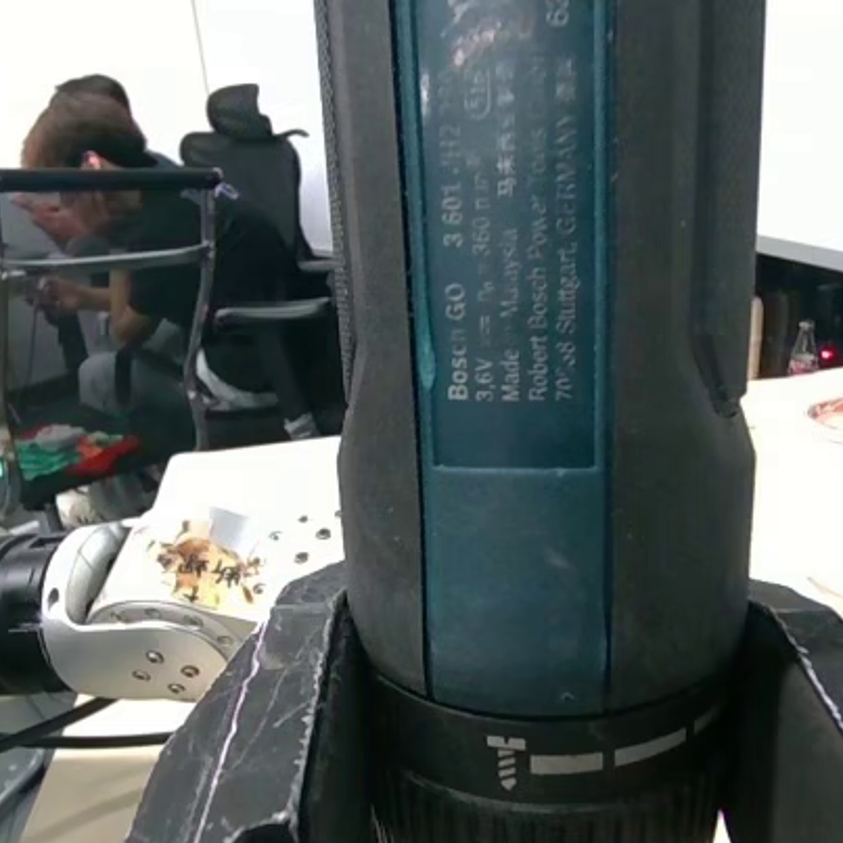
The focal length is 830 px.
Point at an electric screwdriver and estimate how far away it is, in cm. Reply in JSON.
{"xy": [544, 157], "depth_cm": 5.9}
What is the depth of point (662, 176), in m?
0.060
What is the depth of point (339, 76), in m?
0.063
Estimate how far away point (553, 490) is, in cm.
6.3
